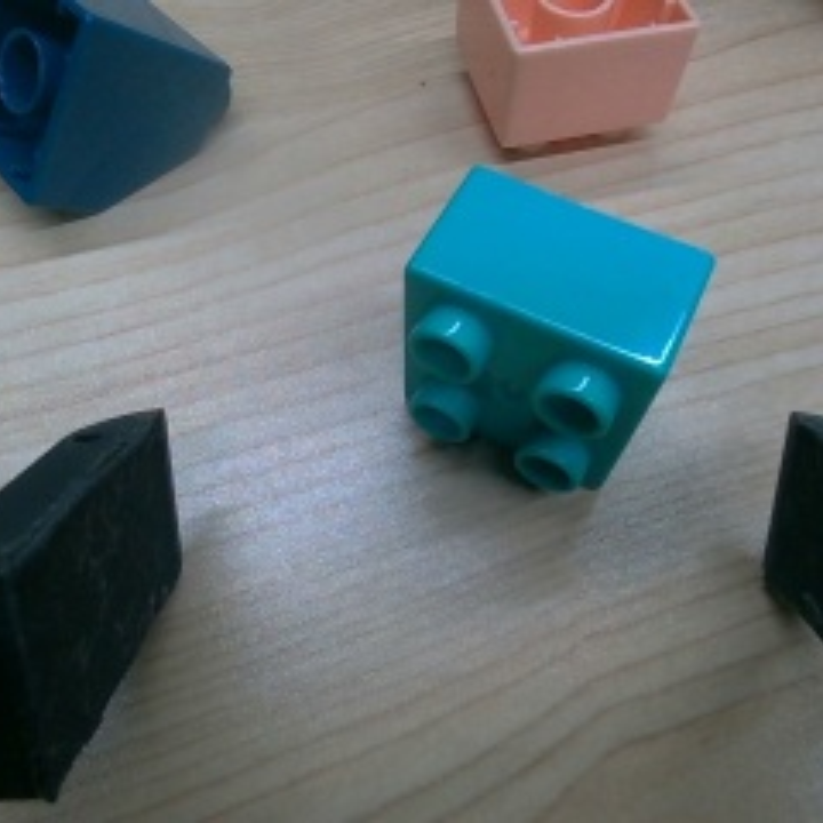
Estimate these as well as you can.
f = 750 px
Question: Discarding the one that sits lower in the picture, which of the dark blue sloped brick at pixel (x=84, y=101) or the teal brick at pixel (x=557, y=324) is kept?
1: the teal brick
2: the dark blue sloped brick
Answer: 2: the dark blue sloped brick

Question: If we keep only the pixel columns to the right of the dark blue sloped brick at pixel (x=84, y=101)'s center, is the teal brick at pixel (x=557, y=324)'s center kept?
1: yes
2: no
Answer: 1: yes

